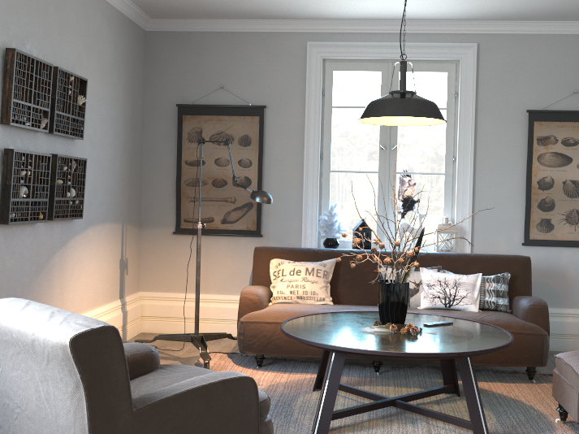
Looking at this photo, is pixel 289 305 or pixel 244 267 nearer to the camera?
pixel 289 305

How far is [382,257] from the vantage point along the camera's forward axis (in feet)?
18.3

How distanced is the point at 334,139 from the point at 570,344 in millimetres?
2622

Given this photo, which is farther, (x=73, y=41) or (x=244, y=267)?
(x=244, y=267)

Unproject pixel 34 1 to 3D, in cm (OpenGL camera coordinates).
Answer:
(-151, 127, -428)

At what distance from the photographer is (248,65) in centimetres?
626

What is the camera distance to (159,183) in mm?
6368

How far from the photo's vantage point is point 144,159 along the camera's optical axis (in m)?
6.38

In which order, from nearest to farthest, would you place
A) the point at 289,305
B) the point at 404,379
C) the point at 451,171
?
1. the point at 404,379
2. the point at 289,305
3. the point at 451,171

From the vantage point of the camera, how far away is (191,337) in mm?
5225

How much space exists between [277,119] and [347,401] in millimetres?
2781

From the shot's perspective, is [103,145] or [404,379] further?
[103,145]

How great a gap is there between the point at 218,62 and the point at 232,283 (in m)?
1.92

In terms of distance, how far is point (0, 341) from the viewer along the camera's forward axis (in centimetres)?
268

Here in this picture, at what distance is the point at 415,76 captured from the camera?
615 centimetres

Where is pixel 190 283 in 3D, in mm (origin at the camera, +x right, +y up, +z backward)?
(-870, -581, -6356)

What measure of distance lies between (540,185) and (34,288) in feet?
13.2

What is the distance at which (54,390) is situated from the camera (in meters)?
2.41

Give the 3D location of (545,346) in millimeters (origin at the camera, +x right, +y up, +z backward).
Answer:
(1710, -866, -4782)

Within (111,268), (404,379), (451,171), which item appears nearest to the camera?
(404,379)

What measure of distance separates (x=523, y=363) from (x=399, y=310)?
4.21 feet

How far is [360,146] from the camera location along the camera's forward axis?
20.4ft

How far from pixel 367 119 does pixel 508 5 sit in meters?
2.05
